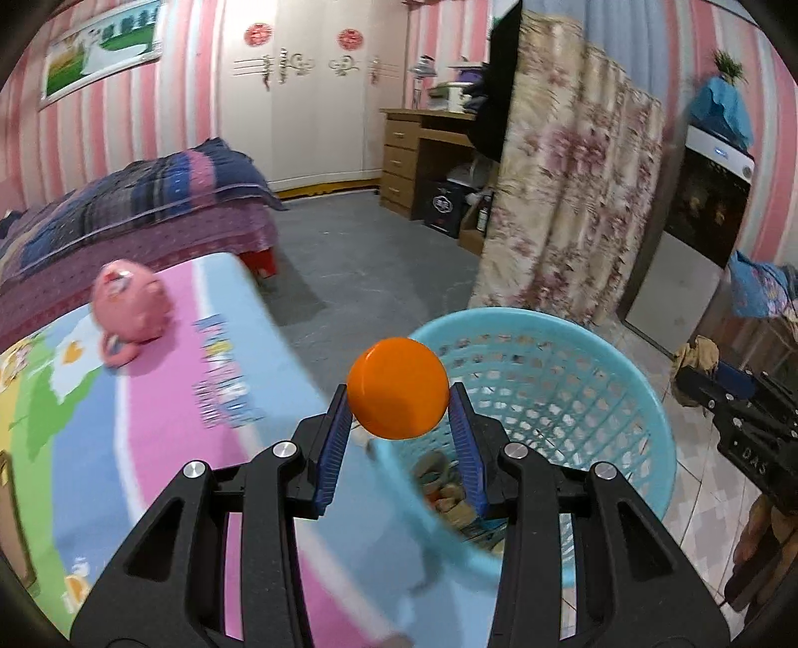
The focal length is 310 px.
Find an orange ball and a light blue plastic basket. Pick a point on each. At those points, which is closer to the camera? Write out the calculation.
Orange ball: at (398, 388), depth ≈ 11.2 cm
Light blue plastic basket: at (574, 349), depth ≈ 27.9 cm
Depths: 11.2 < 27.9
Closer: orange ball
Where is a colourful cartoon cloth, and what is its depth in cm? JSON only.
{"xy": [165, 399], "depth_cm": 18.7}
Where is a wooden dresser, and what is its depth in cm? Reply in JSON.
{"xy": [414, 150], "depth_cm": 171.3}
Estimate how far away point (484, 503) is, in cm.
6.3
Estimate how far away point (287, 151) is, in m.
2.02
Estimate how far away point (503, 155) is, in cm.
56.3
